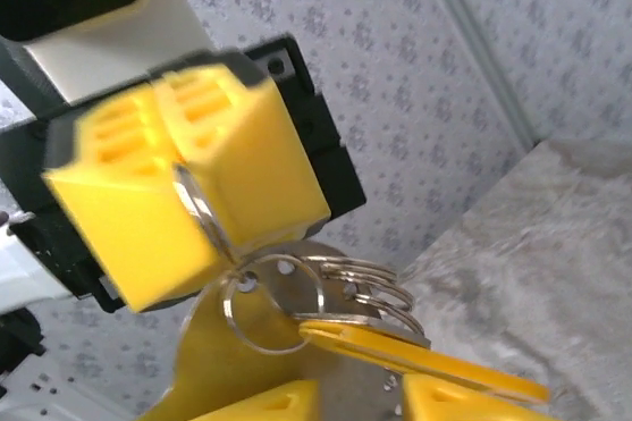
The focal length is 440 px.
What's the horizontal offset of the flat brass-gold key at 422,356 from the tool tip in this view? Answer in centimetres. Digits only. Positive means right.
Answer: 1
